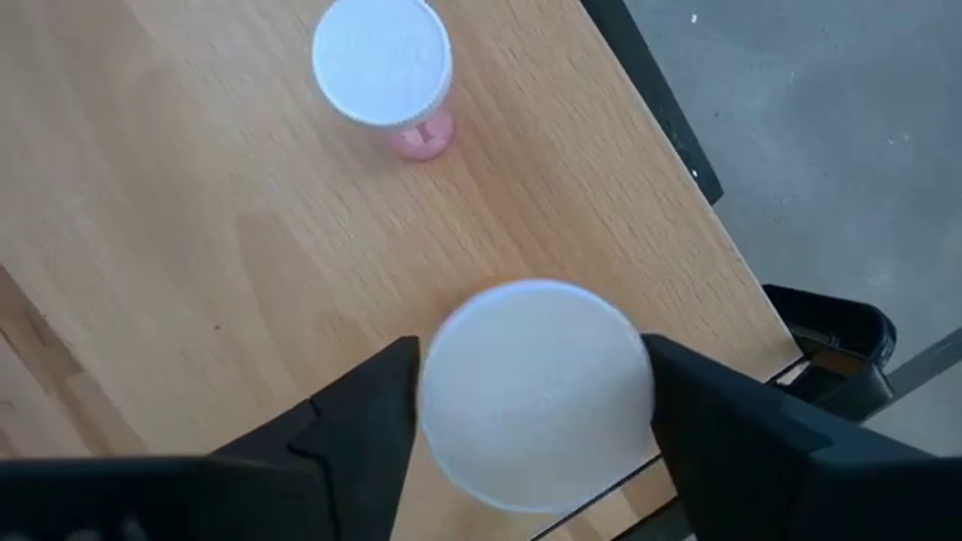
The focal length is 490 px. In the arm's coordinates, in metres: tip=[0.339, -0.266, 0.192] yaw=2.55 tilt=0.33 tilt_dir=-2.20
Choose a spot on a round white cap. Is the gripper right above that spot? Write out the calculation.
Round white cap: pixel (535, 392)
Where the gripper would land: (538, 354)
Offset right in the picture ≈ -0.002 m
Offset up in the picture ≈ -0.004 m
Picture right, in the arm's axes = (cos(yaw), sin(yaw)) = (cos(2.55), sin(2.55)) = (-0.830, 0.558)
Picture up, in the arm's axes = (-sin(yaw), cos(yaw)) = (-0.558, -0.830)
Move = offset right × picture right + offset up × picture up = -0.002 × (-0.830, 0.558) + (-0.004) × (-0.558, -0.830) = (0.004, 0.002) m
Goal = tip + move = (0.339, -0.266) + (0.004, 0.002) = (0.343, -0.264) m
Length of the move = √(0.004² + 0.002²) = 0.004 m
Lined up (within 0.02 m)? 0.004 < 0.02, so yes
